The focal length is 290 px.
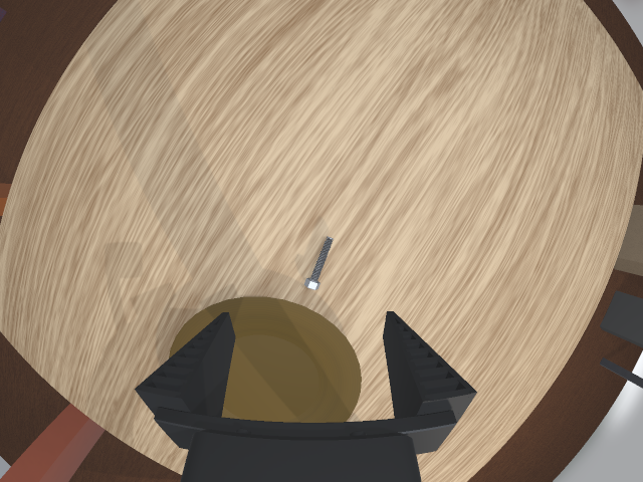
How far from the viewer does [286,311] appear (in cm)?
33.7

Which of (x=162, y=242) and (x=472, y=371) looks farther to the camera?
(x=472, y=371)

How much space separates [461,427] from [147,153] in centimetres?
66.3

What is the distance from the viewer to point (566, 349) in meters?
0.426

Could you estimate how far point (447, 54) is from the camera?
333 mm

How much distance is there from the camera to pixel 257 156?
1.070 feet

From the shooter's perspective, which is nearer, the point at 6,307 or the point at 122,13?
the point at 122,13

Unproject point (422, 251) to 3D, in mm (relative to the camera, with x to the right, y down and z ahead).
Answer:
(130, 14, 361)

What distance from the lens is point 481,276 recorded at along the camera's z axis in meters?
0.376

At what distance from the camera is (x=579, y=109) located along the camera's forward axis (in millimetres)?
368

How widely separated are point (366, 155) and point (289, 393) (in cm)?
32.9

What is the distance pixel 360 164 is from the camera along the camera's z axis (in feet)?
1.114

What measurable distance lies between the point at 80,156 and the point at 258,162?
265mm

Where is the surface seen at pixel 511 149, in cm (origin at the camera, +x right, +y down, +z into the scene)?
(28.7, -13.9, 35.9)

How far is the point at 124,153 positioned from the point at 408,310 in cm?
43.0

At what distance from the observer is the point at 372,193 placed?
1.133 ft
